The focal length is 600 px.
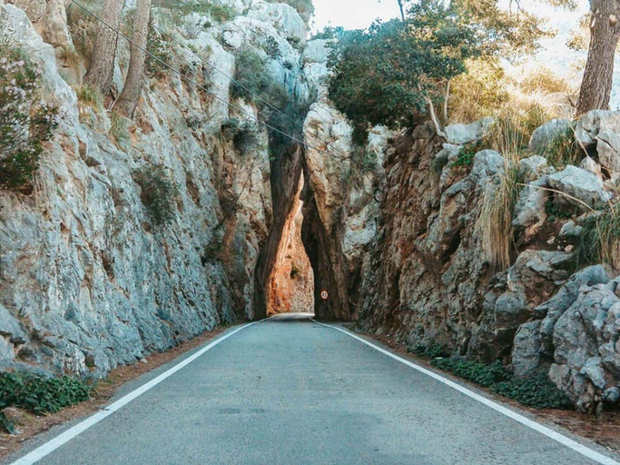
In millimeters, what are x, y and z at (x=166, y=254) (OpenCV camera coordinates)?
(-4363, 676, 18230)

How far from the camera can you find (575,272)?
8751mm

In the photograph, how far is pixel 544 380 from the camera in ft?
25.1

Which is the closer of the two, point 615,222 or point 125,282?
point 615,222

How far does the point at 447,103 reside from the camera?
17.9m

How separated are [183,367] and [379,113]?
10666 mm

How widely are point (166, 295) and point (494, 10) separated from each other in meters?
12.7

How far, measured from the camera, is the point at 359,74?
18.2m

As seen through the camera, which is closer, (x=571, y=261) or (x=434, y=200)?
(x=571, y=261)

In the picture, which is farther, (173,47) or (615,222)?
(173,47)

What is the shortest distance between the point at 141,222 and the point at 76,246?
5.54m

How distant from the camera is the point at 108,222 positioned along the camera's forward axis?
12216 millimetres

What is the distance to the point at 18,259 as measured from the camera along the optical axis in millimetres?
8007

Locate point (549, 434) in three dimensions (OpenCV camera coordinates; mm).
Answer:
(2217, 1869, 5577)

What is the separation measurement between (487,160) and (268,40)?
29233mm

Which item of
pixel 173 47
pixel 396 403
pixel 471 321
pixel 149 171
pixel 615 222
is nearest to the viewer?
pixel 396 403

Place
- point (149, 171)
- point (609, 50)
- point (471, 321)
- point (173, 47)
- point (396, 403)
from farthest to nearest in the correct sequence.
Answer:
1. point (173, 47)
2. point (149, 171)
3. point (609, 50)
4. point (471, 321)
5. point (396, 403)

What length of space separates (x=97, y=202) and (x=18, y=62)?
3.47 meters

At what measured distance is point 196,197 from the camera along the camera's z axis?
2608 cm

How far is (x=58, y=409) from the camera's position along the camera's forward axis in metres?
6.38

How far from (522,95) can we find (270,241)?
28998 mm

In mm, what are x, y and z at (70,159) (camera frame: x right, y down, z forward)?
(-4324, -1318, 10800)

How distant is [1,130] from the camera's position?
7.89 m
